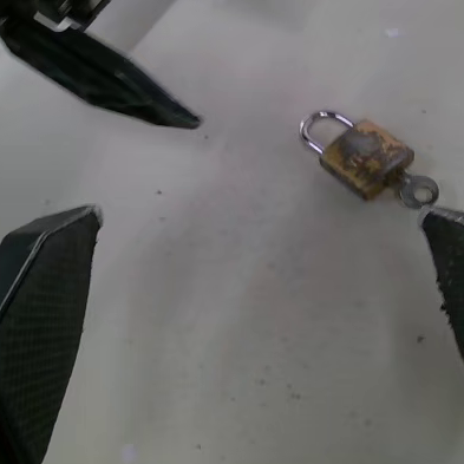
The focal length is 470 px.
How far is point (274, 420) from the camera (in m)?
0.119
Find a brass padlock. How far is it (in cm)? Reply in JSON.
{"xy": [367, 159], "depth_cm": 14.5}
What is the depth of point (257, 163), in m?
0.165
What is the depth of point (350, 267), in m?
0.134
